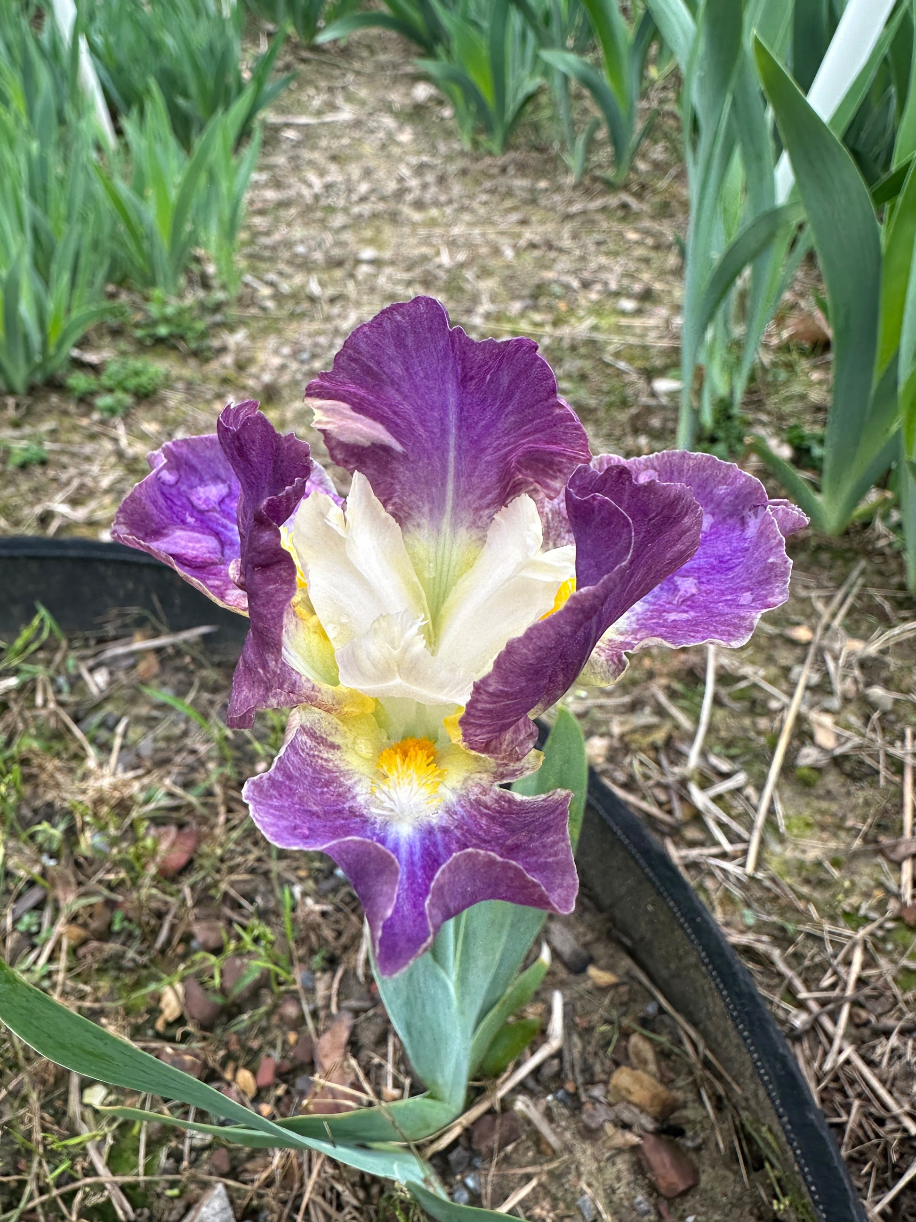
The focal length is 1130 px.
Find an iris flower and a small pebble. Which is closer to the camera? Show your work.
Iris flower: at (445, 605), depth ~ 17.9 cm
Small pebble: at (641, 1093), depth ~ 23.5 cm
Depths: 17.9 < 23.5
Answer: iris flower
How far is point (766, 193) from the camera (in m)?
0.33
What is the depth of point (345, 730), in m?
0.17
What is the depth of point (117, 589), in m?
0.33
